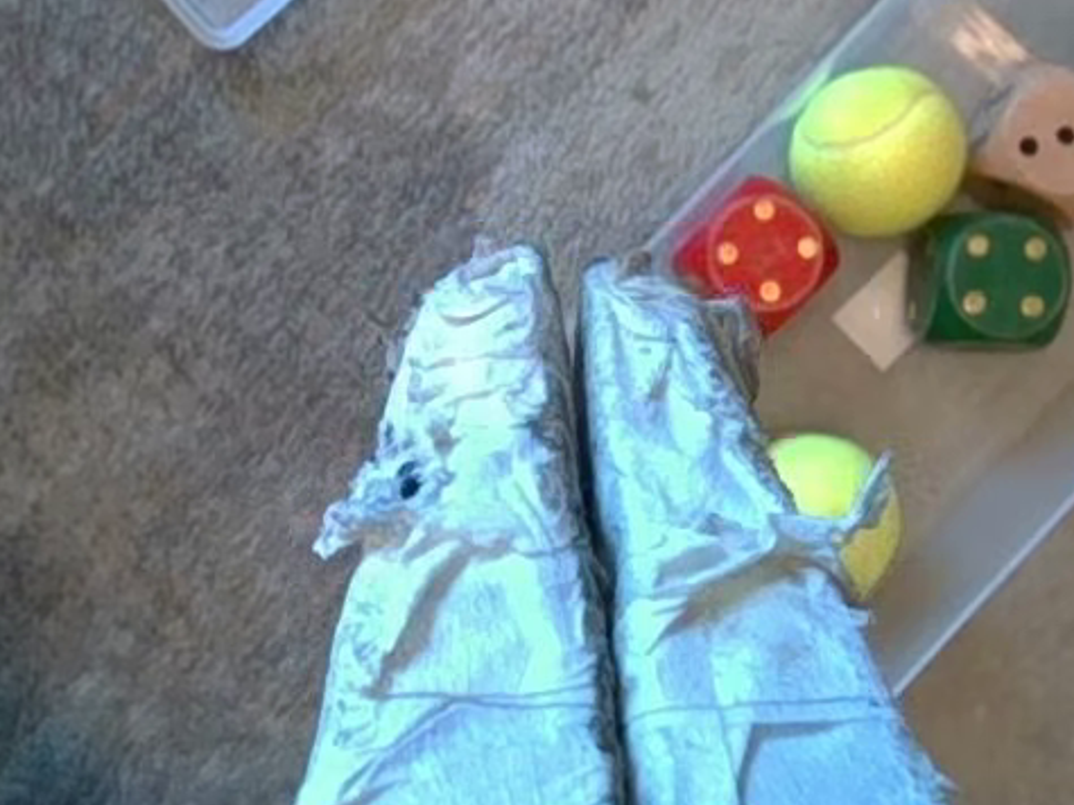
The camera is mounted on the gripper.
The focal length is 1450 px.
To put the green die at (991, 279) on the opposite side of the red die at (760, 252) in the camera's view, should it be moved right or left? Left
After mirroring the image left-to-right, would the red die at (760, 252) sit to the left or right of the green die at (991, 279)? Right
